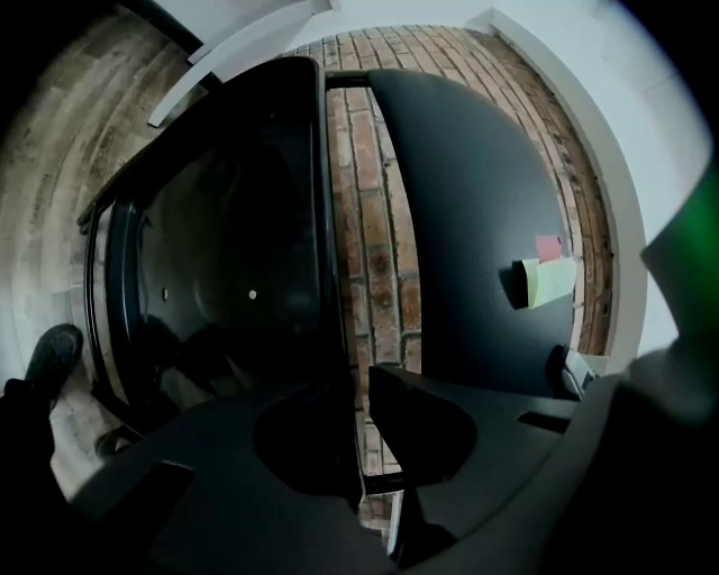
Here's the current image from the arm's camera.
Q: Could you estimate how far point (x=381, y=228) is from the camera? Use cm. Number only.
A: 31.4
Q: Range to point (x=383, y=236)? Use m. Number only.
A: 0.314
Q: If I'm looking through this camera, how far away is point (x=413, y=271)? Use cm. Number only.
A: 30.9
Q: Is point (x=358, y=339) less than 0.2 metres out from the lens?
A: no
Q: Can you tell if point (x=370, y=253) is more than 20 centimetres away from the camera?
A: yes
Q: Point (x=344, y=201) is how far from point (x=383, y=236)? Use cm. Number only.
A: 10.8
